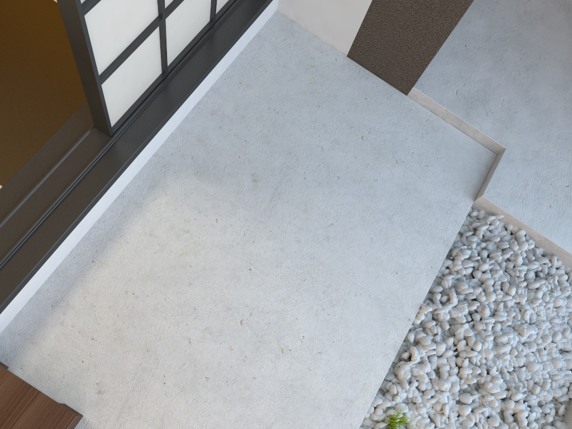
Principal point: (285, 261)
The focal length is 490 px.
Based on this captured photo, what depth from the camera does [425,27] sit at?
5.97ft

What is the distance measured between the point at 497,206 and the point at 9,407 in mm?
1851

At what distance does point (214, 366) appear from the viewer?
5.38 feet

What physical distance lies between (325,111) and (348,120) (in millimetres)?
102

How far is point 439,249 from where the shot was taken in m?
1.94

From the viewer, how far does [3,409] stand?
1394mm

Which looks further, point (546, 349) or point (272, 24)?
point (272, 24)

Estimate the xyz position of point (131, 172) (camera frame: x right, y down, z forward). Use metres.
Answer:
(-0.54, -0.31, 1.73)

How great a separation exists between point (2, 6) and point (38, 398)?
135 centimetres

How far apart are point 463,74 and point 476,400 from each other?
1376 mm

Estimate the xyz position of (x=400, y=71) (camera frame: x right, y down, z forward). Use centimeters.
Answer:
(48, -79, 205)

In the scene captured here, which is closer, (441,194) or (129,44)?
(129,44)

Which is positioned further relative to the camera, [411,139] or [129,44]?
[411,139]

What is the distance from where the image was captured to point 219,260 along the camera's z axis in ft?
5.75

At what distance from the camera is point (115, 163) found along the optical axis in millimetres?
1635

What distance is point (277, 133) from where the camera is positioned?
195 centimetres

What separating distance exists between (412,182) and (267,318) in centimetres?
83

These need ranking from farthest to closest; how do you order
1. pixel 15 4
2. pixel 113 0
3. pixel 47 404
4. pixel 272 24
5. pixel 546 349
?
pixel 272 24 → pixel 546 349 → pixel 15 4 → pixel 47 404 → pixel 113 0

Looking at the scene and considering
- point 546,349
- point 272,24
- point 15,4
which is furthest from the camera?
point 272,24

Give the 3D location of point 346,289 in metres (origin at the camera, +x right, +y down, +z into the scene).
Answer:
(0.22, 0.10, 1.81)

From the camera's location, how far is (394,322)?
1.81m

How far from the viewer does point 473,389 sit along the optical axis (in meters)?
1.86

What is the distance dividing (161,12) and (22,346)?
1.11 meters
